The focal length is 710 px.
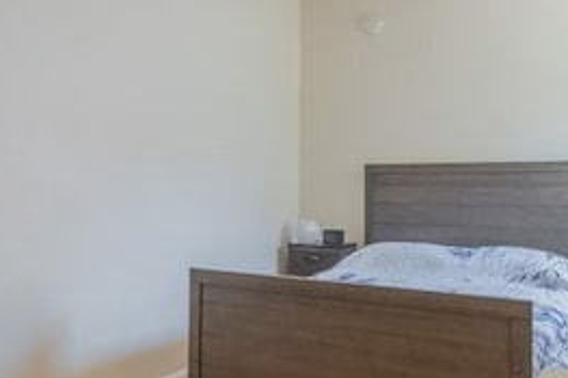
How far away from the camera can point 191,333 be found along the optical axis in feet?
10.1

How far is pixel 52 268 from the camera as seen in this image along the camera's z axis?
9.72 ft

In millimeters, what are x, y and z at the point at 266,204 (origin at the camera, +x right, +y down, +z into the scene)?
(-117, 97, 4621)

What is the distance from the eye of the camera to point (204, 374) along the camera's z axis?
305 centimetres

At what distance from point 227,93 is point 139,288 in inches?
52.3

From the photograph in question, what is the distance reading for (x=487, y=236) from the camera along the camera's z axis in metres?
4.40

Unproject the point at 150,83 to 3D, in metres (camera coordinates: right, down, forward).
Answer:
(-0.67, -0.53, 3.51)

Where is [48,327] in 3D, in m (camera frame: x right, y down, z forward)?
(-0.99, 0.58, 2.94)

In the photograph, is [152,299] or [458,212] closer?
[152,299]

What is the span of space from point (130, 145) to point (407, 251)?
1668mm

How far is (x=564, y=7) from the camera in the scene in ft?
14.3

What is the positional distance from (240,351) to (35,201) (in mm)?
1051

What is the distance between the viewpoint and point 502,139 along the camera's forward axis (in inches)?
176

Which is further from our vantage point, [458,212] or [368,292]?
[458,212]

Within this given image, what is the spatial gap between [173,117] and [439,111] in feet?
6.10

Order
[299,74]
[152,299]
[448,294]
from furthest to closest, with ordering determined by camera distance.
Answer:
[299,74], [152,299], [448,294]

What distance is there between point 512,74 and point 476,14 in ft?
1.51

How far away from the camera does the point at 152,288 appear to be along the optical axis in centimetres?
355

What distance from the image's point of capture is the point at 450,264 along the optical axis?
3878 millimetres

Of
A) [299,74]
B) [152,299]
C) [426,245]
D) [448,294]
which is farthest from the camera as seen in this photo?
[299,74]

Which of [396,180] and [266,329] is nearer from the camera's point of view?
[266,329]

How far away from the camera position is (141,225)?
137 inches

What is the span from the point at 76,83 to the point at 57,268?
810mm
